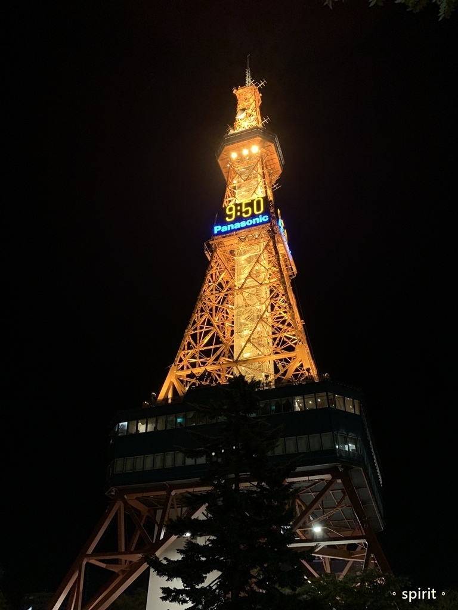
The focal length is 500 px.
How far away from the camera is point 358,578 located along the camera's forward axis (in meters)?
23.7

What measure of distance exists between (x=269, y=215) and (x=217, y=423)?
27704 mm

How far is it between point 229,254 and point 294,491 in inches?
1619

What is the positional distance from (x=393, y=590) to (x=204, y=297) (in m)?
36.6

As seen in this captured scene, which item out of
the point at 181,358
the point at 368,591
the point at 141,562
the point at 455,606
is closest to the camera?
the point at 368,591

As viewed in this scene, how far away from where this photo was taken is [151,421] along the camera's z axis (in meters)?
40.6

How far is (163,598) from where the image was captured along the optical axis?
17.9 meters

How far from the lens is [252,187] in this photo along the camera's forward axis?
64.8m

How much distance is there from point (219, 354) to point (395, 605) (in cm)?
3051

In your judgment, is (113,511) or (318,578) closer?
(318,578)

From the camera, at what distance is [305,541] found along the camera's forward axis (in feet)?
102

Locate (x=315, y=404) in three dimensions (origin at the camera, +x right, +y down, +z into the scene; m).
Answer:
(6.45, 7.42, 37.12)

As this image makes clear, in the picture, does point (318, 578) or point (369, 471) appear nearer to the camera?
point (318, 578)

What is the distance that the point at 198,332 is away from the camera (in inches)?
2056

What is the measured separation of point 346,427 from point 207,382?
611 inches

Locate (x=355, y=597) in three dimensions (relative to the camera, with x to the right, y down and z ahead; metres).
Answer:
(5.59, 13.00, 22.16)

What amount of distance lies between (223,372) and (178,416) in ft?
29.9

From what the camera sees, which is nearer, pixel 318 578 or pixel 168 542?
pixel 318 578

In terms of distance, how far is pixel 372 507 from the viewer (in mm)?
39625

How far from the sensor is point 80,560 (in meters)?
36.0

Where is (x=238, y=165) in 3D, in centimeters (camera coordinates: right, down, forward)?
(134, -1890, 6781)

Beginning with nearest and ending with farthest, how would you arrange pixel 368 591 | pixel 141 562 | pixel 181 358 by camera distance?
1. pixel 368 591
2. pixel 141 562
3. pixel 181 358

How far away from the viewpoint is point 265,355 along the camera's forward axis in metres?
46.1
